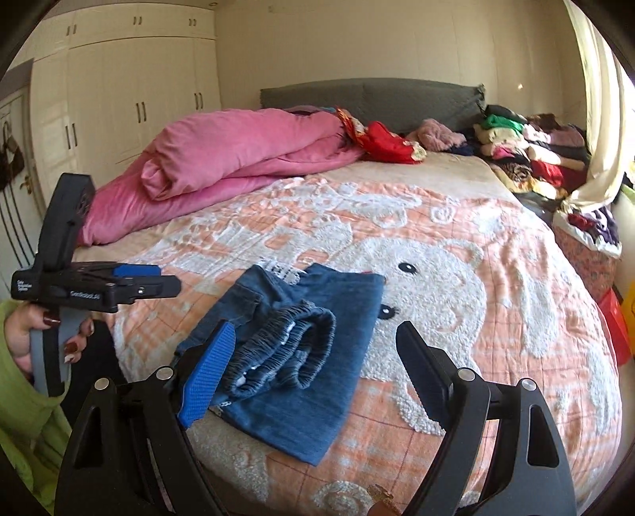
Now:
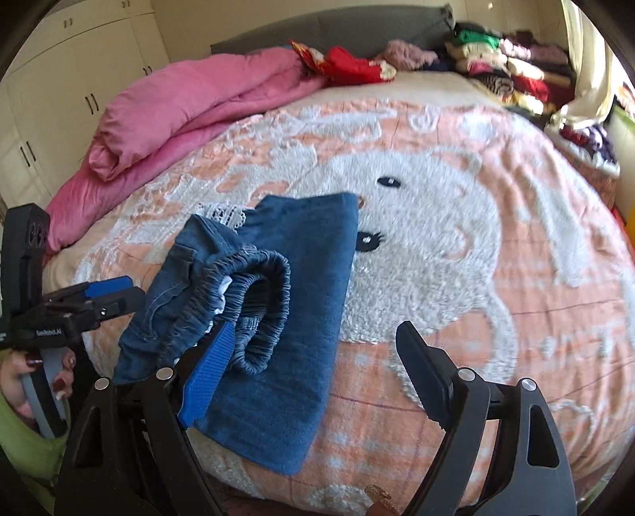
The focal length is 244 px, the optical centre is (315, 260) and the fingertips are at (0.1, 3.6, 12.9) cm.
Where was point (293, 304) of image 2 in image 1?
[332, 346]
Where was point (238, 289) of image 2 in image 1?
[298, 330]
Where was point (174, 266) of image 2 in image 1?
[235, 302]
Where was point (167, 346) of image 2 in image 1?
[240, 359]
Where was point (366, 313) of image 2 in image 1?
[379, 361]
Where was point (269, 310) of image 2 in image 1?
[313, 348]
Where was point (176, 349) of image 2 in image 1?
[250, 363]
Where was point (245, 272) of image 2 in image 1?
[304, 320]
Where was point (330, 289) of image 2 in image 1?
[358, 341]
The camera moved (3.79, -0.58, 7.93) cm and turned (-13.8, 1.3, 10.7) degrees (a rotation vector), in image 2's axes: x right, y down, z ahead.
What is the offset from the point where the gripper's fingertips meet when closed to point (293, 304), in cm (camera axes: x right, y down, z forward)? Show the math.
In image 1: (332, 346)
Lens distortion: small
With the camera's turn undone = (332, 346) rotated by (13.8, -1.3, -10.7) degrees = (335, 280)
Disparity in x = 335 - 293 = 42 px
Pixels from centre = 335 - 315 = 20 px
Depth = (focal length * move right - pixels from centre * move ahead) / disparity = (244 * 3.79 - 20 * 7.93) / 42 = (924.76 - 158.6) / 42 = 766.16 / 42 = 18.2 cm
Right of the camera = (x - centre x) * depth / focal length = (293 - 315) * 18.2 / 244 = -1.6 cm
Down from the camera = (y - centre y) * depth / focal length = (304 - 260) * 18.2 / 244 = 3.3 cm
From the fingertips = (right, down, depth) - fingertips = (-1.6, 3.3, 18.2) - (0.1, 3.6, 12.9) = (-1.7, -0.3, 5.3) cm
Between the fingers? no
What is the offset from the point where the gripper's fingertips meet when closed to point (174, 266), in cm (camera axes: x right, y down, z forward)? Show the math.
In image 1: (235, 302)
Lens distortion: too large to triangulate
Estimated depth ~ 20.1 cm
Right of the camera ~ -13.2 cm
Down from the camera ~ 0.6 cm
From the fingertips = (right, down, depth) - fingertips = (-13.2, 0.6, 20.1) - (0.1, 3.6, 12.9) = (-13.3, -3.0, 7.2) cm
Between the fingers? no
